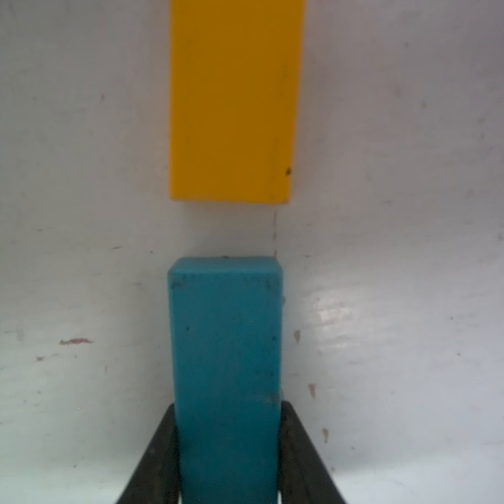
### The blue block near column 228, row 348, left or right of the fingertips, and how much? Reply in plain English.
0.001 meters to the left, approximately.

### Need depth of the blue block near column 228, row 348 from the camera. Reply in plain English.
I'd say 0.075 meters.

